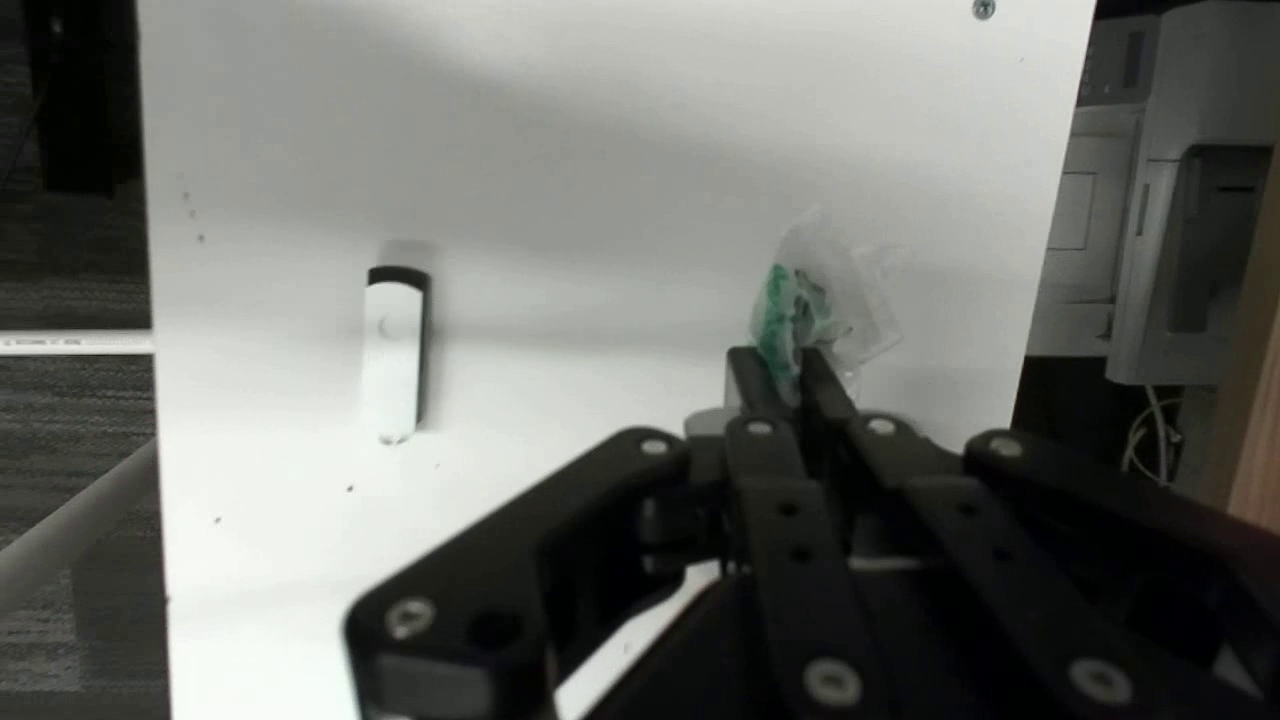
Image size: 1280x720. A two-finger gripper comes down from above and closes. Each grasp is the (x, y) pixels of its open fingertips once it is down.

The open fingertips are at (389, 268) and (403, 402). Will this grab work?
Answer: No

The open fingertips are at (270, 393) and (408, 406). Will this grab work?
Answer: No

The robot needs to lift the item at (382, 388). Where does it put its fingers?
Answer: [[326, 320], [464, 353]]

